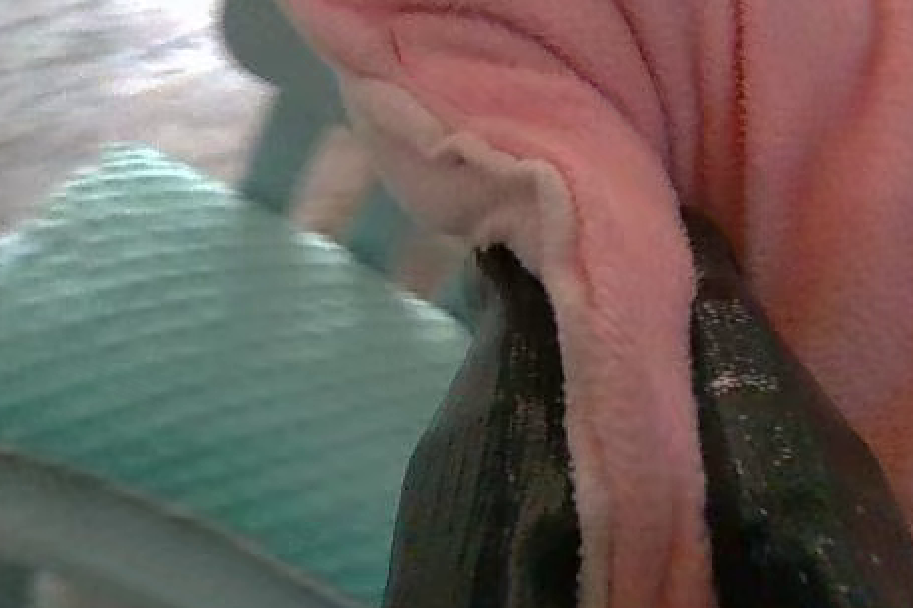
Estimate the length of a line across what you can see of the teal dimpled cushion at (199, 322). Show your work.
Physical size: about 19.0 cm
Edge pixels: (132, 489), (248, 203)
Apparent size = sqrt((248 - 132)^2 + (489 - 203)^2) = 309 px
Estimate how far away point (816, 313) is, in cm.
8.9
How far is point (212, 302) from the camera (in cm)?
47.4
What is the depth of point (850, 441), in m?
0.06
